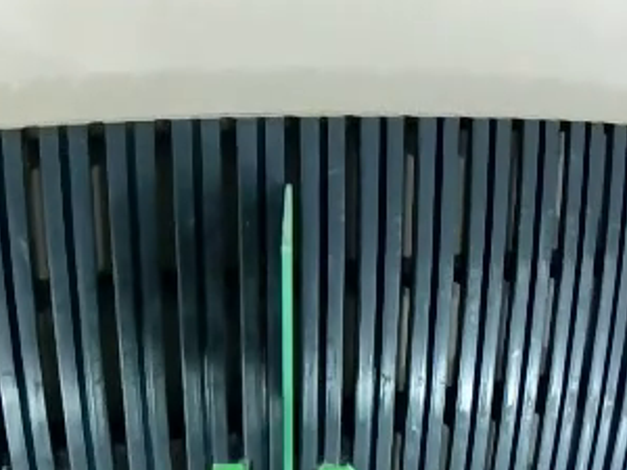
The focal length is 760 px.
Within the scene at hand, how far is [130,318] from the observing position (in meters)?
0.18

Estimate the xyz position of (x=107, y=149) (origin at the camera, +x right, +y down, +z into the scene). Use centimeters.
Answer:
(-4.9, -2.1, 17.3)

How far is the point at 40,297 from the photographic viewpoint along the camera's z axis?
0.592 feet

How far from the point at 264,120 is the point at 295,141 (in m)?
0.01

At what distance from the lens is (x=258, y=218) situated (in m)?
0.19

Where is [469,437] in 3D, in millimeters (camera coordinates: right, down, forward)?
(48, 61, 219)

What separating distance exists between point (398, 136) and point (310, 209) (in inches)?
1.17

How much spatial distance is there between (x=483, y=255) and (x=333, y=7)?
0.08 m

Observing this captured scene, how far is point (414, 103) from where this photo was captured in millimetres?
215

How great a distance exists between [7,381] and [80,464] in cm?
3.0

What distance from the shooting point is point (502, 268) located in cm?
20.7

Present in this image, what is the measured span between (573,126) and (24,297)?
156 millimetres

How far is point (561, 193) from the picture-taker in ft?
0.69

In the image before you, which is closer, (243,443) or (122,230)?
(122,230)

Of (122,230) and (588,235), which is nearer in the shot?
(122,230)

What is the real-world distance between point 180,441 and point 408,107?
0.376ft

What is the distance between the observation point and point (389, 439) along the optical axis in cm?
20.9

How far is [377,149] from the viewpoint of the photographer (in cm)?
19.0

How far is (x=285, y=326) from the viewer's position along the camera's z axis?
18.6 centimetres

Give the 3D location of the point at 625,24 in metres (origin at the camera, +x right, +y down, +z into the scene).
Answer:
(0.104, -0.072, 0.229)
